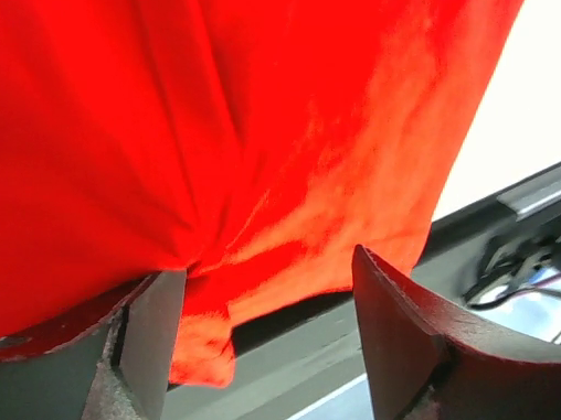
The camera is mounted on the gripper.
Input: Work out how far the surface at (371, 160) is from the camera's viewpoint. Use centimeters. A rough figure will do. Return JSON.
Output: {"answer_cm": 16}
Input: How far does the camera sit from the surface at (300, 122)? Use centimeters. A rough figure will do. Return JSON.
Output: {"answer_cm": 13}
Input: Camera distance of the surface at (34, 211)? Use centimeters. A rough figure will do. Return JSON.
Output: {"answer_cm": 11}
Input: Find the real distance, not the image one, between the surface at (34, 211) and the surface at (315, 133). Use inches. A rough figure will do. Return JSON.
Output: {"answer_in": 3}
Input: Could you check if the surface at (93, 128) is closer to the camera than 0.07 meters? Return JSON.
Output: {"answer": false}
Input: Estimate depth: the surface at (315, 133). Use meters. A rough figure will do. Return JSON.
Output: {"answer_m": 0.14}
